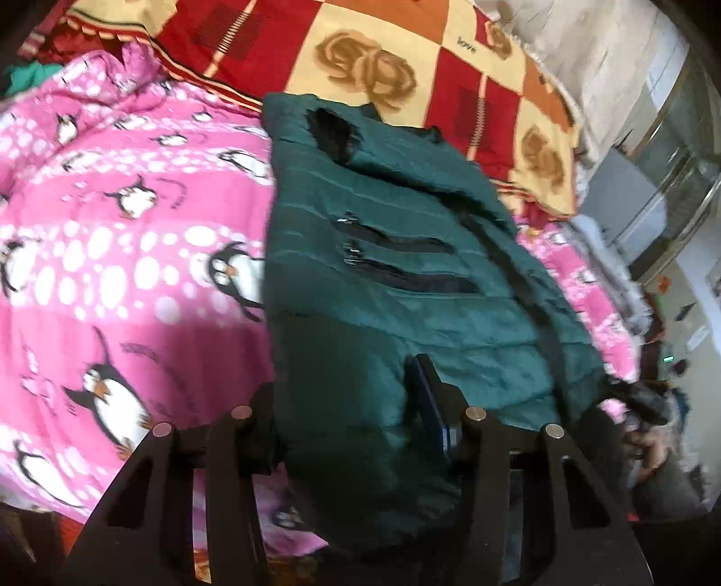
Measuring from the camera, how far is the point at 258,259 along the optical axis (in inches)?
6.17

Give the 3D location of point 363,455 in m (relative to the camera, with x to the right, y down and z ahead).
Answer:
(0.002, 0.055, 0.084)

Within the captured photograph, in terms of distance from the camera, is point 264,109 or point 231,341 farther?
point 264,109

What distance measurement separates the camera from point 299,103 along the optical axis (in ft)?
0.96

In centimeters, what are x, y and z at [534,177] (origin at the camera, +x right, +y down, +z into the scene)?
(47.1, -31.3, 58.0)

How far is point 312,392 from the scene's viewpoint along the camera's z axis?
9.2cm

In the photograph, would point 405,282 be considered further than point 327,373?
Yes

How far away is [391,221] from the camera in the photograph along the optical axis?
21.3 cm

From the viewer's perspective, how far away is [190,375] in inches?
4.20

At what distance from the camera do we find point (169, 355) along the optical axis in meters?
0.10

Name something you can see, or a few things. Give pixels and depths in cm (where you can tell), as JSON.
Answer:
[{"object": "dark green quilted puffer jacket", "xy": [383, 271], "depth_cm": 17.0}, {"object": "pink penguin blanket", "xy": [113, 253]}]

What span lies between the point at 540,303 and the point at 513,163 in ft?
1.64

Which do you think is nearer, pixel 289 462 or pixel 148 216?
pixel 289 462

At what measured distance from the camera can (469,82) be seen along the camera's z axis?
448mm

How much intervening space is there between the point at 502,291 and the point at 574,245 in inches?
23.11

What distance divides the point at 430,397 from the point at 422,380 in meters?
0.01

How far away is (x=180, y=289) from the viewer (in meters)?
0.12

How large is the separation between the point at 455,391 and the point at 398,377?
0.03 metres
